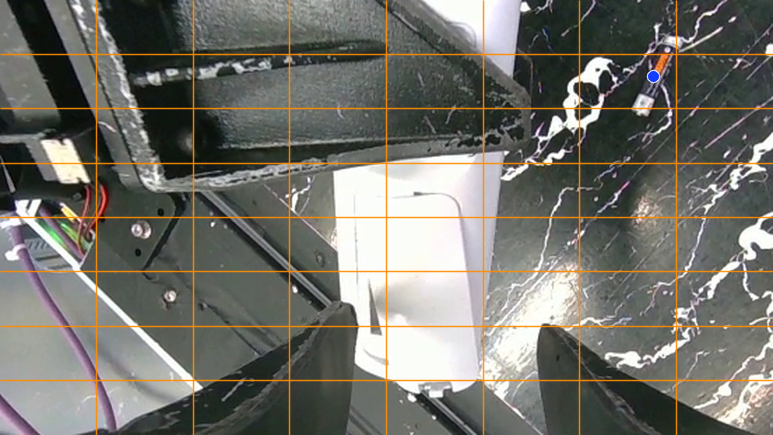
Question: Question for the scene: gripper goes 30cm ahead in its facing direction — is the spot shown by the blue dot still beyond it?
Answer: No.

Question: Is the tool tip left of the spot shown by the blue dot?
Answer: Yes.

